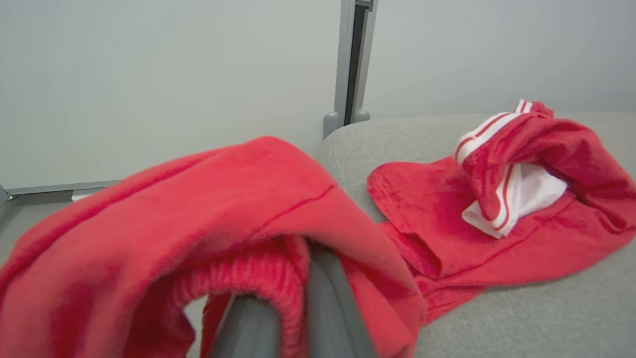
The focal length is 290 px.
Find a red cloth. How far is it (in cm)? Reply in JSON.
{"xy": [563, 238], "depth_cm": 23.1}
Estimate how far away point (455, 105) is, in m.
0.751
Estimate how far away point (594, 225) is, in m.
0.229
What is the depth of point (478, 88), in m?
0.721
